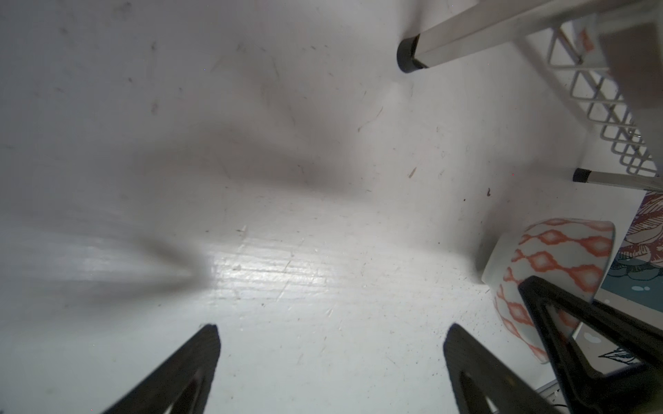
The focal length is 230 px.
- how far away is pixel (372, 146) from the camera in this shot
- 0.134m.
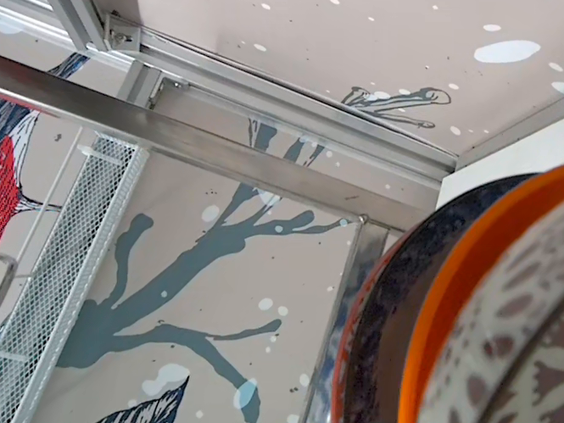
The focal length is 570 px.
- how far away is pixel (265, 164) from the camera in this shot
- 0.238m.
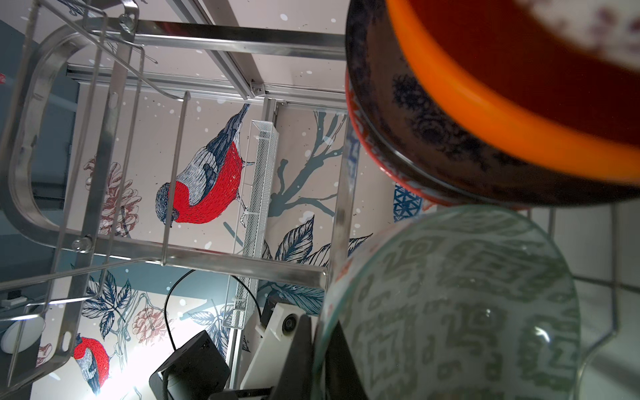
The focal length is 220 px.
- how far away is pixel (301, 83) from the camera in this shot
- 0.574m.
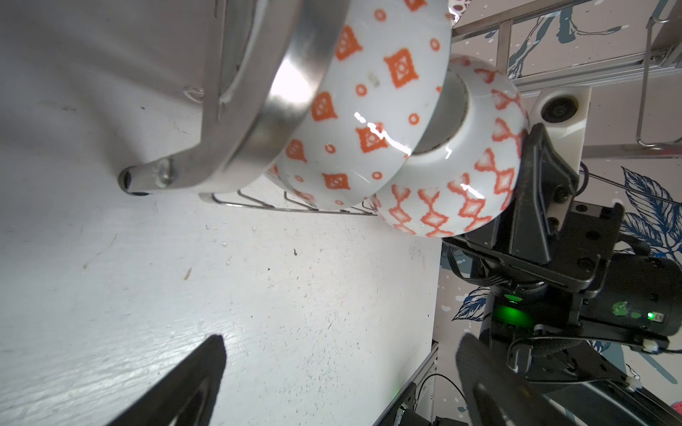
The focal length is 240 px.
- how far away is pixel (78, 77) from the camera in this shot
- 0.120m.
